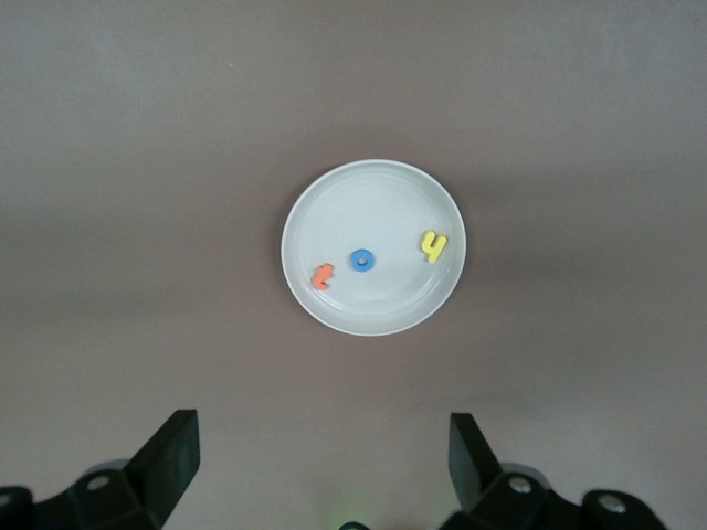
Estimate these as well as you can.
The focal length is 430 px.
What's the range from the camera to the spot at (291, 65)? approximately 41.3 cm
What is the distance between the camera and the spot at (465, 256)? approximately 49.0 cm
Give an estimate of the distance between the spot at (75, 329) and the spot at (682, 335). approximately 74.6 cm
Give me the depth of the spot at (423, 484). approximately 60.3 cm
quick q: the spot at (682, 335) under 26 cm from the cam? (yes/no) no
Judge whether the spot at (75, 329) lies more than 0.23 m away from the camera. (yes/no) yes
